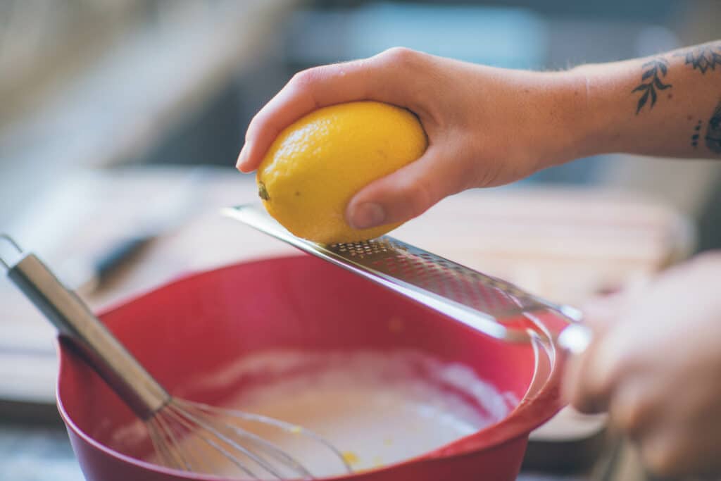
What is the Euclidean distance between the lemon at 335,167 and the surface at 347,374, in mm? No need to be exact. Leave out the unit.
186

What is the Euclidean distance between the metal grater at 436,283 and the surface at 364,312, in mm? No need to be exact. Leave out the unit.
152

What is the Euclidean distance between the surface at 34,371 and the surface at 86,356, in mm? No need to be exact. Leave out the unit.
180

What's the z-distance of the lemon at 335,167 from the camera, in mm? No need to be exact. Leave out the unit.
480

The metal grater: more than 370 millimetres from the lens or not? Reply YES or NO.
YES

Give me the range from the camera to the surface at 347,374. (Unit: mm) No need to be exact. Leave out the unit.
628

